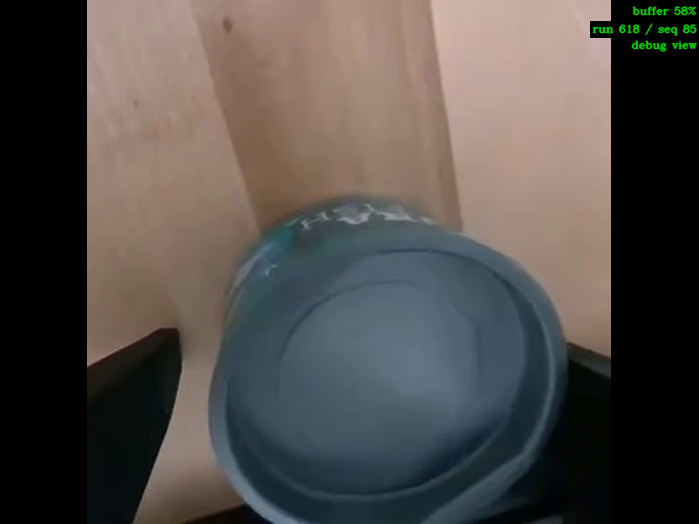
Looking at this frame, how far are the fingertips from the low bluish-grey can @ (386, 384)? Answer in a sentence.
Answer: The gap from the gripper tips to the low bluish-grey can @ (386, 384) is around 2.6 cm.
